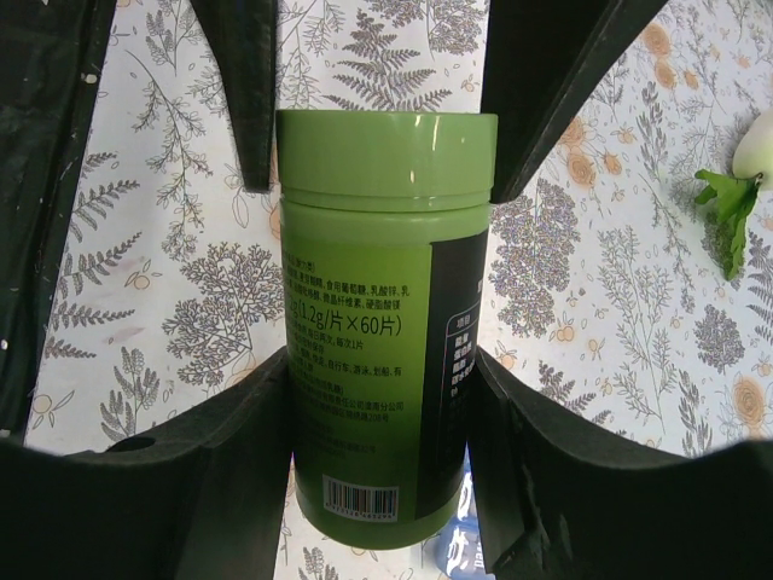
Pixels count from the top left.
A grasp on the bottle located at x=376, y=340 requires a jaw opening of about 4.5 cm.
